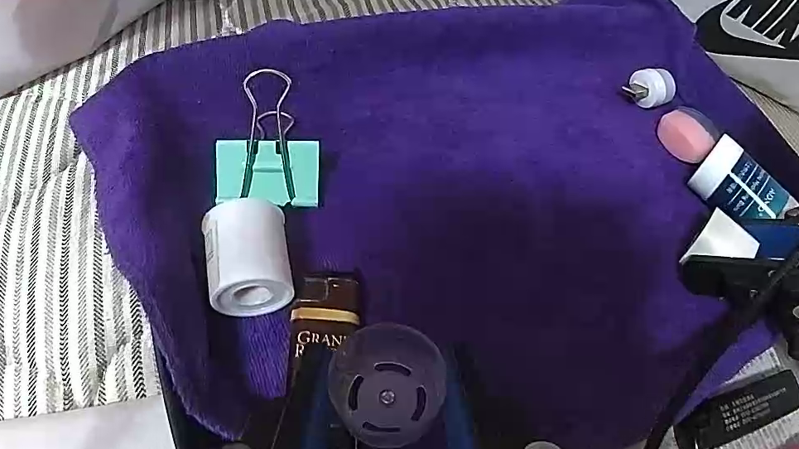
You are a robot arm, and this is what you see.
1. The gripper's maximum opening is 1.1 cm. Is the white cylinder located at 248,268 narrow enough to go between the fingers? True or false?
false
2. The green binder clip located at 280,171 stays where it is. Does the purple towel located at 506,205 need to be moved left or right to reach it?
left
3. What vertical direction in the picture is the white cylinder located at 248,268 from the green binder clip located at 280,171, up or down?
down
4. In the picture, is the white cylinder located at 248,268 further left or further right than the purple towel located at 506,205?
left
